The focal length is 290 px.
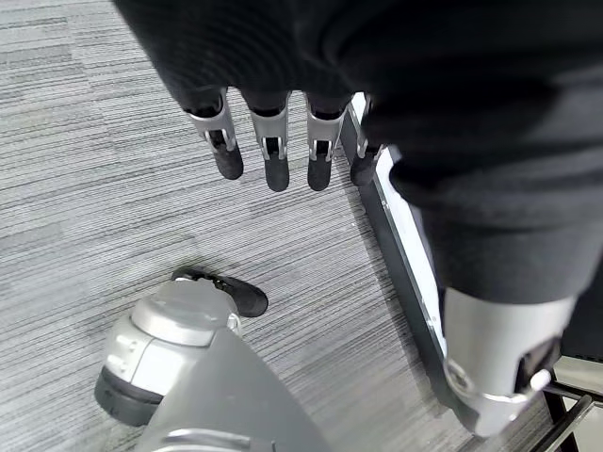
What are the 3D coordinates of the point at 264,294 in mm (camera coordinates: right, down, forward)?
(-85, 100, 571)

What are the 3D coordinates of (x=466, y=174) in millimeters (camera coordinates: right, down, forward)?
(30, -13, 56)

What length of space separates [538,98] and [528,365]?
6.7 cm

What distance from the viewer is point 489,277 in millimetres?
67

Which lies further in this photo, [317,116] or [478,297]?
[317,116]

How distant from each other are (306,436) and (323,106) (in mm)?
176

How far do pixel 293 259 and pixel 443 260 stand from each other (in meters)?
0.548

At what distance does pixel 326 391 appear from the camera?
608 millimetres

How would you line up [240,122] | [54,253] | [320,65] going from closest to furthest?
[320,65], [54,253], [240,122]

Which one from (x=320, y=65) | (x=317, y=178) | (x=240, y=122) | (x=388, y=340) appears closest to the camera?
(x=320, y=65)

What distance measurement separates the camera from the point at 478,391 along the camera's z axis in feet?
0.290

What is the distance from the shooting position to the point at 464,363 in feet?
0.284

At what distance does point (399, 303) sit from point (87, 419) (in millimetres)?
628

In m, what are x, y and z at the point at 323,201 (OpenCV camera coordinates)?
(0.034, -0.093, 0.651)

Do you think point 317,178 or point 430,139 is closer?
point 430,139

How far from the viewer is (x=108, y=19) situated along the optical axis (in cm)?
53.1

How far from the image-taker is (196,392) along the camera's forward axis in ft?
0.571

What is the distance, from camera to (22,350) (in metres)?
0.458

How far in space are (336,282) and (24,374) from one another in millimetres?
553

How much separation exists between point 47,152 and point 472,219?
0.648m

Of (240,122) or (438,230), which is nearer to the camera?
(438,230)

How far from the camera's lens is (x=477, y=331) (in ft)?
0.256

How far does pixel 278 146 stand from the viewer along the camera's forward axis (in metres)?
0.160
